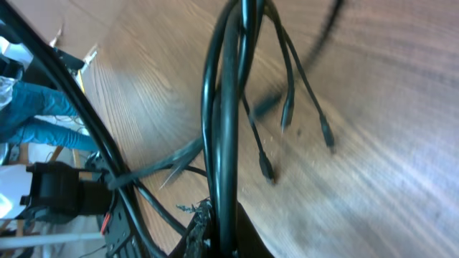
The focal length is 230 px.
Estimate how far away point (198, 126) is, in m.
0.407
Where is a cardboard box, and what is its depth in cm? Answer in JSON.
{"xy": [75, 21], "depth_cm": 72.3}
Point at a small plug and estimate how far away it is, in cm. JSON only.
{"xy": [265, 164], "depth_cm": 31.4}
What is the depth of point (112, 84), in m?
0.647
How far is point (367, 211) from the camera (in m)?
0.235
